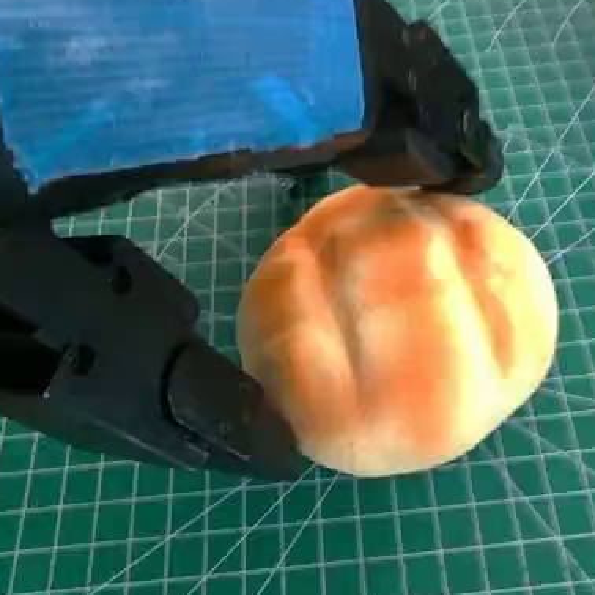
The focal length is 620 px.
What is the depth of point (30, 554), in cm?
15.4
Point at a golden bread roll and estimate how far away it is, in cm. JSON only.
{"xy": [399, 315], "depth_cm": 12.4}
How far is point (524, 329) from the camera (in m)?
0.13
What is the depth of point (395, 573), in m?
0.15
